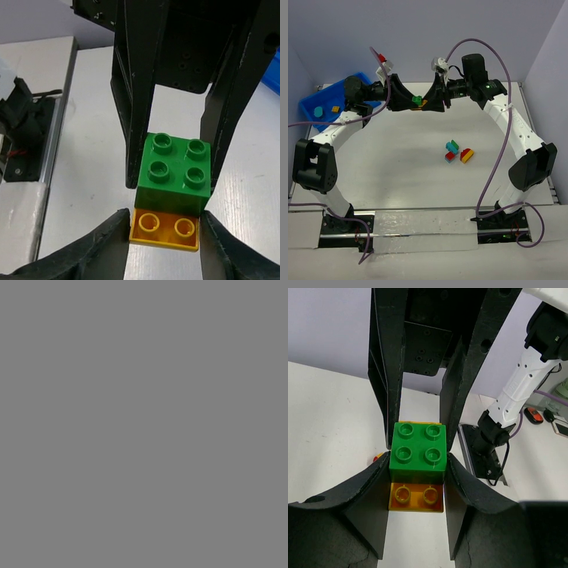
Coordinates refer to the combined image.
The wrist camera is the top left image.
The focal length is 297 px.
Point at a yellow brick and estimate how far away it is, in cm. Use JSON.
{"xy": [164, 229], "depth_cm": 13.4}
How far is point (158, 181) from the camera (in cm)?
12.4
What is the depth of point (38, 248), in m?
0.503
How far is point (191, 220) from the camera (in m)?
0.137
